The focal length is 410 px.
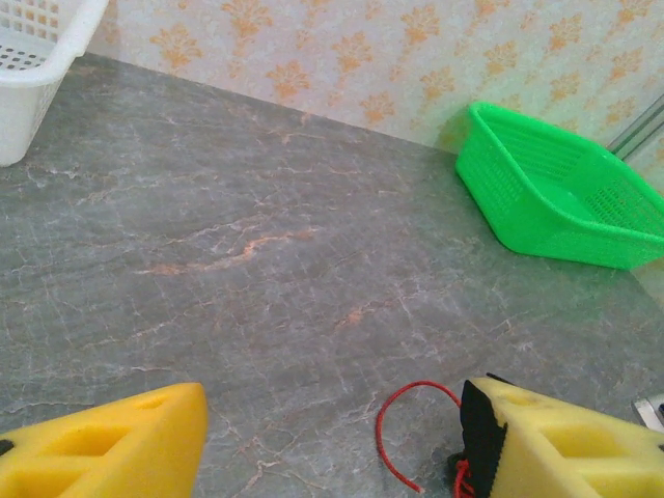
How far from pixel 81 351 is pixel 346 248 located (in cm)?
25.2

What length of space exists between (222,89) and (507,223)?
1.361 feet

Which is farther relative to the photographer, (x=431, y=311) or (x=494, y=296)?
(x=494, y=296)

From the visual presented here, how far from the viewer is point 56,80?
0.26 metres

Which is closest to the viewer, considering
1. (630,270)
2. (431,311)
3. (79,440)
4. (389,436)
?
(79,440)

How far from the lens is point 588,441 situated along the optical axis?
0.07 m

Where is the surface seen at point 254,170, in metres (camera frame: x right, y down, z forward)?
(-0.080, -0.088, 0.450)

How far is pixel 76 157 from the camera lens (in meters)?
0.36

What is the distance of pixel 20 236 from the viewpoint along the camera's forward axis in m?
0.29

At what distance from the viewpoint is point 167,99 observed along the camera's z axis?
1.555 feet

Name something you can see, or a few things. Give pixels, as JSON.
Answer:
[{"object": "single red strand", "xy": [380, 425]}]

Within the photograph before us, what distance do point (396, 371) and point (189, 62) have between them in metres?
0.44

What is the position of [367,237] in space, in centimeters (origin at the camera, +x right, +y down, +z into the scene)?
(4.5, -1.4, 45.3)

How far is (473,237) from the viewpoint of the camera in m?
0.54

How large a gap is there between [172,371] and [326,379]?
0.11 meters

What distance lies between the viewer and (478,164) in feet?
1.90

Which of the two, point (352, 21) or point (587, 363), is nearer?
point (587, 363)

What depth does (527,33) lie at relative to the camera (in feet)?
1.86
